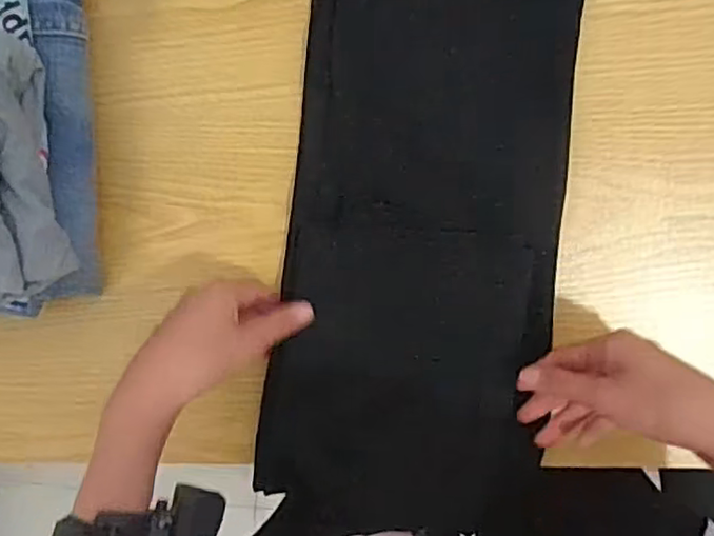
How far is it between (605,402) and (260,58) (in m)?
0.324

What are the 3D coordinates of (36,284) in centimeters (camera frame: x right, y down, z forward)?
(-22.5, 1.2, 44.6)

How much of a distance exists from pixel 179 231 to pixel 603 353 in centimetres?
31.0

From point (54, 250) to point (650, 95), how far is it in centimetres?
42.3

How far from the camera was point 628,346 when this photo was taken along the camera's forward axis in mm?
413

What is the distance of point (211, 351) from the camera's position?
0.384 metres

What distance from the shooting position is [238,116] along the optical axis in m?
0.487

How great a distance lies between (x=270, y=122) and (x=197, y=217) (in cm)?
9.2

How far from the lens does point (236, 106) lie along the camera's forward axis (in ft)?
1.593

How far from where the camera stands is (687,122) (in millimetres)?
478

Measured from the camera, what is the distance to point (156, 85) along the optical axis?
0.481m

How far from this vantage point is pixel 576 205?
47.9 cm

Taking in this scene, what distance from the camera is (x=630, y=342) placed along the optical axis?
41.7 cm

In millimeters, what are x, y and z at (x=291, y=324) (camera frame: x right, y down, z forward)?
(-46, 38, 442)

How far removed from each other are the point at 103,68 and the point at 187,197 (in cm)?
11.1

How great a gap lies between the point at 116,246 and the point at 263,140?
0.461 ft

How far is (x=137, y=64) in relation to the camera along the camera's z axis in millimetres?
477

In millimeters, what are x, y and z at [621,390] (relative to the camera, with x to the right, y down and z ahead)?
(149, 70, 398)
